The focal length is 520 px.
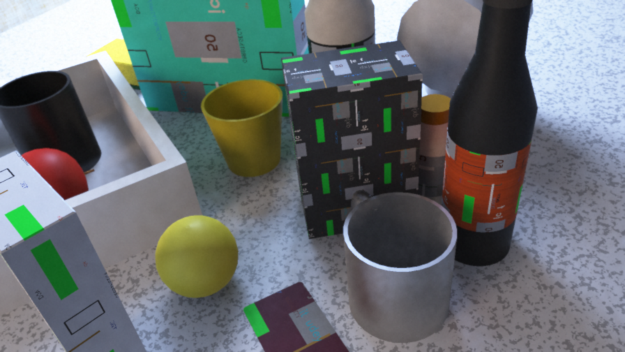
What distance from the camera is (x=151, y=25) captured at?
611 millimetres

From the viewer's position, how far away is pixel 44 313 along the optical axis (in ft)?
0.886

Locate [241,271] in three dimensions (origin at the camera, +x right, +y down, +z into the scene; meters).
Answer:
(-0.062, 0.083, 0.457)

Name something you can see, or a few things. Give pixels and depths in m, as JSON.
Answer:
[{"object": "cup", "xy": [250, 135], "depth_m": 0.518}, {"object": "ball", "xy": [197, 256], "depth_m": 0.398}, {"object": "mug", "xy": [48, 116], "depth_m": 0.537}, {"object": "box", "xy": [353, 128], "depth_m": 0.411}]

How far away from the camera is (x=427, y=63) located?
53.8 cm

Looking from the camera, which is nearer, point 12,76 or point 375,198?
point 375,198

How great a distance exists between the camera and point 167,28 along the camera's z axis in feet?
1.996

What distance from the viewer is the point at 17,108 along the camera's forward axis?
1.711 ft

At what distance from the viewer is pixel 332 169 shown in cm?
43.3

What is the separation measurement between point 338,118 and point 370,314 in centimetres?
14.9

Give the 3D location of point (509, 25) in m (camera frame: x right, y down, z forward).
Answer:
(0.121, -0.093, 0.322)

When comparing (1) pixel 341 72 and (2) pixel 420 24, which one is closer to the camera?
(1) pixel 341 72

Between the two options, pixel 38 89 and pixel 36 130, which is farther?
pixel 38 89

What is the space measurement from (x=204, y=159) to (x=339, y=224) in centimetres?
20.1

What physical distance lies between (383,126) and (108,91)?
1.412 feet

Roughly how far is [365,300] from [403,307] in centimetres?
2.8

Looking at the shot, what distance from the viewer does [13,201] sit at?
0.270m

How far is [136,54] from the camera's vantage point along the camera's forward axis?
642 mm
